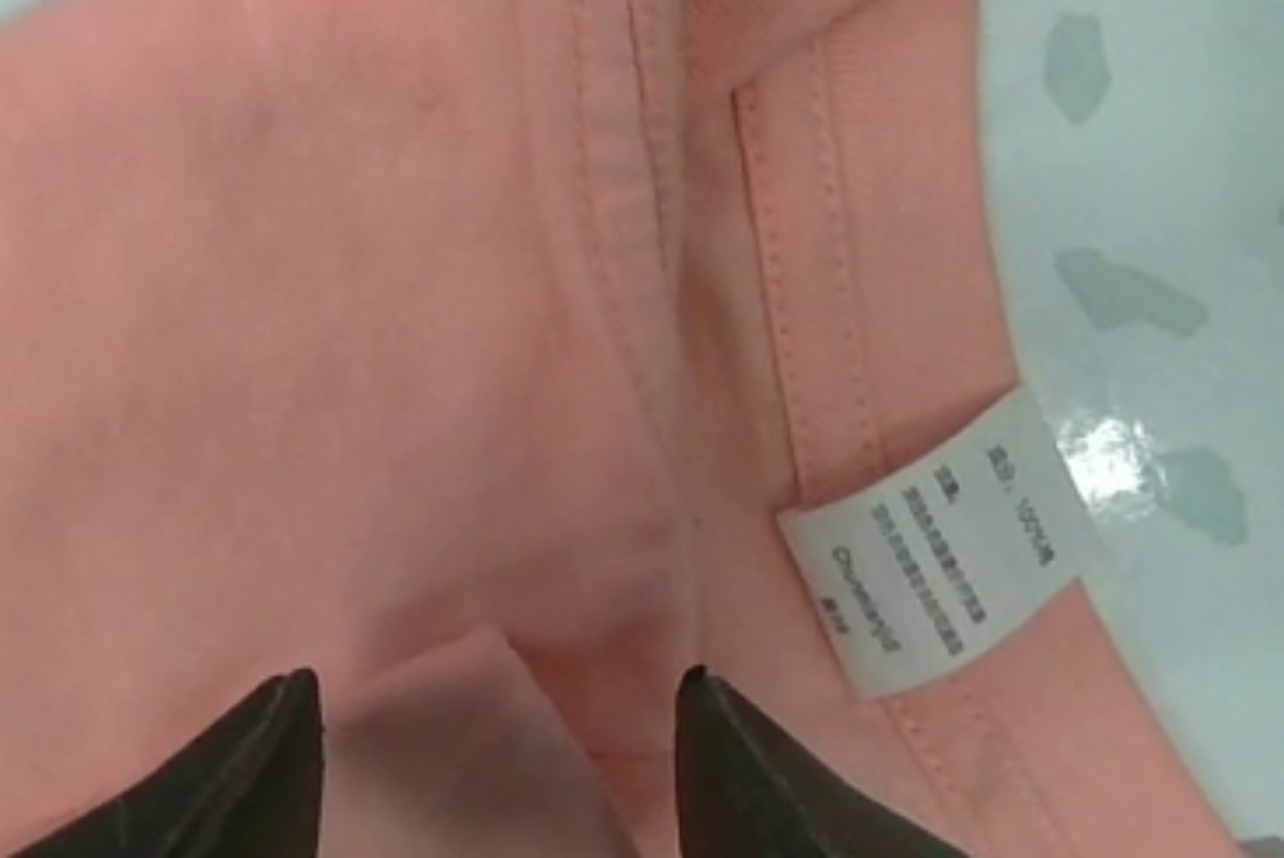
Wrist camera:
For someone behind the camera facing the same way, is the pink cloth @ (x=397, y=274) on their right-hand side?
no

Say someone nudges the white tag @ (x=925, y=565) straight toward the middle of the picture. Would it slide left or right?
left

